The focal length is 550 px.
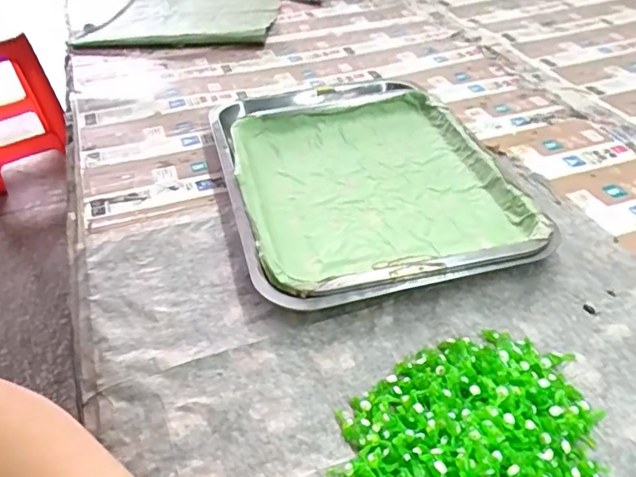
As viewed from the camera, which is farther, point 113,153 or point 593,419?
point 113,153

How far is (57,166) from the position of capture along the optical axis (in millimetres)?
1834

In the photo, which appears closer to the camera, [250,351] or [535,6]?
[250,351]

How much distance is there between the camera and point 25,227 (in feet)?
5.389

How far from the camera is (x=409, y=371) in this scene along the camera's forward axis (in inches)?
14.73

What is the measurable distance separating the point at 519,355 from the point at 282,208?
24.7 centimetres

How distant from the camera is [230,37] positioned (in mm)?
855

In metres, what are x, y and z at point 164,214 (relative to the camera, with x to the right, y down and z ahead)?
(-0.146, -0.023, 0.517)

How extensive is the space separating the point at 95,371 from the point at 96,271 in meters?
0.108

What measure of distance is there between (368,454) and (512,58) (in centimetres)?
64.1

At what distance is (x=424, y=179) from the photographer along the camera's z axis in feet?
1.784

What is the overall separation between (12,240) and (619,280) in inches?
63.11

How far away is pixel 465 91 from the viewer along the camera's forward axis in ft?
2.337

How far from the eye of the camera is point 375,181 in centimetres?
54.6

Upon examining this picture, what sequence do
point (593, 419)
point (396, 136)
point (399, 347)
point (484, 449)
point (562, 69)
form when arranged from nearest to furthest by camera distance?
point (484, 449) → point (593, 419) → point (399, 347) → point (396, 136) → point (562, 69)

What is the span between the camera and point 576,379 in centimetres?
37.2

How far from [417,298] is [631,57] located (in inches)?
23.41

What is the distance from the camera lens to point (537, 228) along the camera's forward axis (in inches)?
17.93

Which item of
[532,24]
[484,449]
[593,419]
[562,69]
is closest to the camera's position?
[484,449]

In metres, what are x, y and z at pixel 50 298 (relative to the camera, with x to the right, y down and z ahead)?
(-0.679, 0.153, 1.386)

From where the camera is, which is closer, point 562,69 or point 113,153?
point 113,153

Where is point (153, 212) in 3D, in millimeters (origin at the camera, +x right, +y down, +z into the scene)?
(-157, -25, 520)

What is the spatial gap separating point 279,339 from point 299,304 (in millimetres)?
29
